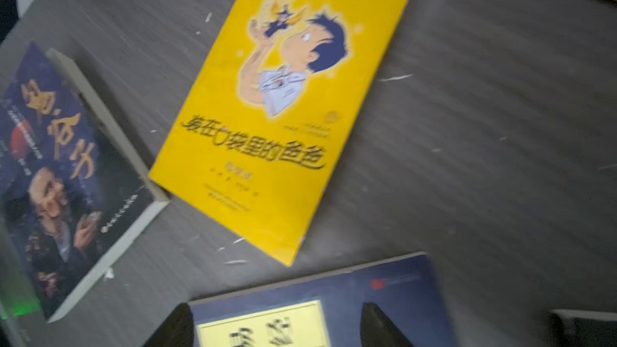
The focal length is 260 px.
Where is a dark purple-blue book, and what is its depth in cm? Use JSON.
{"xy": [76, 198], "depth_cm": 24.1}
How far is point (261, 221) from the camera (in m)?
0.19
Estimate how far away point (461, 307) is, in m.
0.17
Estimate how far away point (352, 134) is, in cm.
20.8
